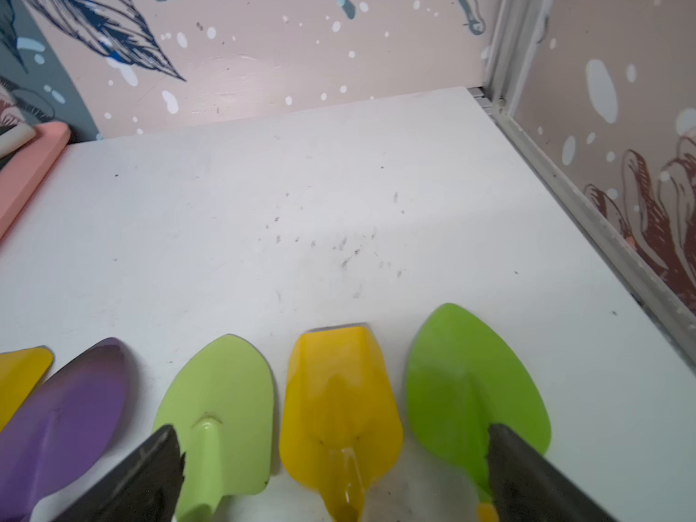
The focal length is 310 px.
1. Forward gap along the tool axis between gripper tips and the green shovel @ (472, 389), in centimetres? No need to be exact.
7 centimetres.
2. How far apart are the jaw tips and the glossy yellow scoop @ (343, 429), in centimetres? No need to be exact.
7 centimetres.
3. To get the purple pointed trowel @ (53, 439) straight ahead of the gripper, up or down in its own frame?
Down.
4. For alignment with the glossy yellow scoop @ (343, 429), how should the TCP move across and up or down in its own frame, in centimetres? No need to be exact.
Right by 1 centimetre and down by 6 centimetres.
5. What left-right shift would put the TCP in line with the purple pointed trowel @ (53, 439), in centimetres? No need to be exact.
Left by 16 centimetres.
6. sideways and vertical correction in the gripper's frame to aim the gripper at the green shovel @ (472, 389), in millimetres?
Go 82 millimetres right and 55 millimetres down.
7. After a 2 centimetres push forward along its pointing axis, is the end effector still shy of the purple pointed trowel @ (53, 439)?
Yes.
